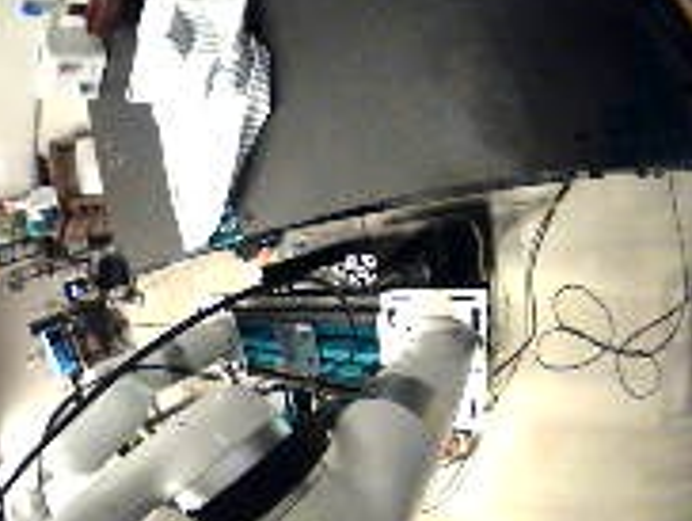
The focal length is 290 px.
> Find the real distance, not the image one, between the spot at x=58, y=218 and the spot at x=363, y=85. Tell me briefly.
Close to 172.4 centimeters.
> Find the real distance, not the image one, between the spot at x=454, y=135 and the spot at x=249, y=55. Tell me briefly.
Close to 23.8 centimeters.
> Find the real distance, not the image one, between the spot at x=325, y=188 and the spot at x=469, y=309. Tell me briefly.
Close to 21.1 centimeters.
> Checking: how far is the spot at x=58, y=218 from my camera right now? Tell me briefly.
About 106.1 centimeters from the camera.
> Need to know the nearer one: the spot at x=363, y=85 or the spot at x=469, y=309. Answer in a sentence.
The nearer one is the spot at x=363, y=85.
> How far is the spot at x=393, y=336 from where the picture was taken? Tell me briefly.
Close to 38.4 centimeters.
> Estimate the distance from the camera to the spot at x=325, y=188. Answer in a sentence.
The depth is 31.3 centimeters.
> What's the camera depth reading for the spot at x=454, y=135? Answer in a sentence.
The camera is 23.7 centimeters from the spot at x=454, y=135.
